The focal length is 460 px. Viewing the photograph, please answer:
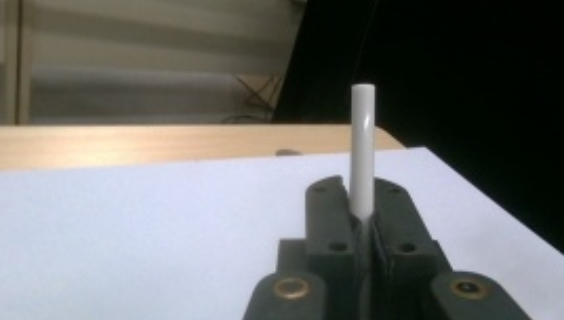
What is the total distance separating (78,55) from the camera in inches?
59.56

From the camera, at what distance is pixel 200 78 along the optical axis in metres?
2.036

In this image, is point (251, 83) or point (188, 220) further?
point (251, 83)

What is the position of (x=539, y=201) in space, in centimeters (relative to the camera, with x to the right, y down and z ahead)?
(66.2, 10.5, 112.4)

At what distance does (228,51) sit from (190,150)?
1.399m

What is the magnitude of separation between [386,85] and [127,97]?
3.132ft

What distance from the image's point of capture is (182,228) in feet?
1.246

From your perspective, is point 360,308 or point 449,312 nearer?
point 449,312

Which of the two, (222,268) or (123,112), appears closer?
(222,268)

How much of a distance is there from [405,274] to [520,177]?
125.1 cm

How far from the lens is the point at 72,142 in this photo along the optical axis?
47.1 cm

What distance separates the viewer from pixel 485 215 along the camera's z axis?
58.4 cm

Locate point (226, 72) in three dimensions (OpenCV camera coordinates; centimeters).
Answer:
(-22.4, -35.4, 191.2)

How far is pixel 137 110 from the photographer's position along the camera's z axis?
182.4cm

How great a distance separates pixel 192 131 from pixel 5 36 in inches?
42.54

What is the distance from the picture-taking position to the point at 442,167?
675mm

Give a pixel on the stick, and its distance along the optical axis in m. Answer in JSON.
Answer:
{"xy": [363, 146], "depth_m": 0.099}

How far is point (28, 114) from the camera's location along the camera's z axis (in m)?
1.518
